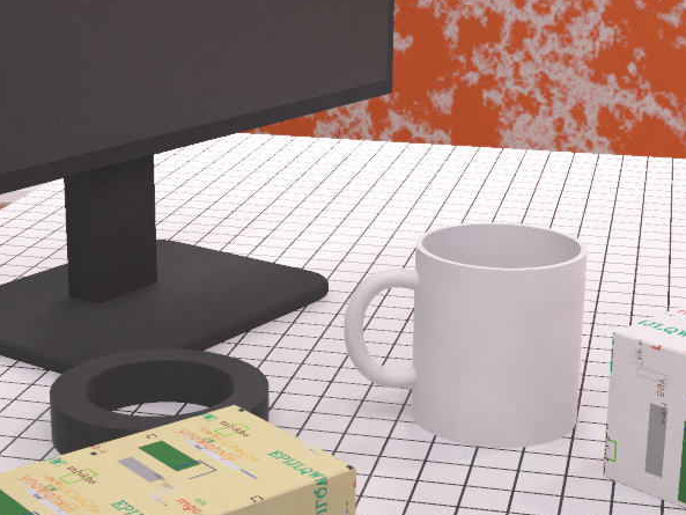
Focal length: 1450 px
closer one? the monitor at 104,123 / the mug at 486,332
Options: the mug | the monitor
the mug
closer one? pixel 215,279 / pixel 427,424
Options: pixel 215,279 | pixel 427,424
pixel 427,424
closer one? pixel 533,351 / pixel 220,38
Options: pixel 533,351 | pixel 220,38
pixel 533,351
closer one? pixel 500,367 / pixel 160,457
Options: pixel 160,457 | pixel 500,367
pixel 160,457
how far away is pixel 312,38 from the camera in this shot
Options: 382 millimeters | 624 millimeters | 1019 millimeters | 1665 millimeters
1019 millimeters
how far between the monitor at 104,123 and the mug at 486,332
Options: 168 millimeters | 287 millimeters
287 millimeters
